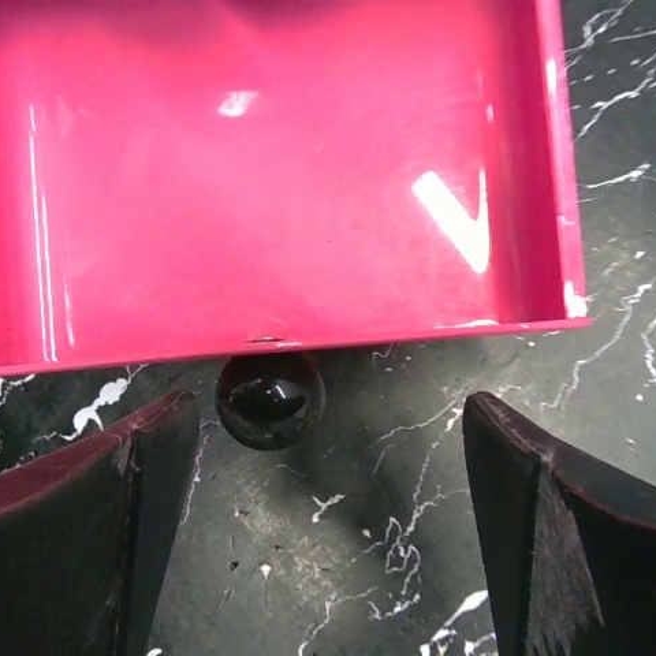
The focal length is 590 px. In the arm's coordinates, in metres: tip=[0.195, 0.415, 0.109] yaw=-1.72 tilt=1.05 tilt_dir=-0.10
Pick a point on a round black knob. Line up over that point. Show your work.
Round black knob: pixel (269, 386)
Spot straight below the gripper: (355, 418)
Error right in the image: about -0.020 m
Error up in the image: about 0.007 m
Image right, in the arm's axes = (cos(yaw), sin(yaw)) = (cos(-1.72), sin(-1.72)) = (-0.149, -0.989)
Image up, in the arm's axes = (-sin(yaw), cos(yaw)) = (0.989, -0.149)
Move = error right * image right + error up * image up = -0.020 * (-0.149, -0.989) + 0.007 * (0.989, -0.149) = (0.010, 0.019) m
New position = tip + move = (0.195, 0.415) + (0.010, 0.019) = (0.205, 0.434) m
Length of the move = sqrt(0.010^2 + 0.019^2) = 0.021 m
Already lined up (within 0.02 m)? 0.021 >= 0.02, so no
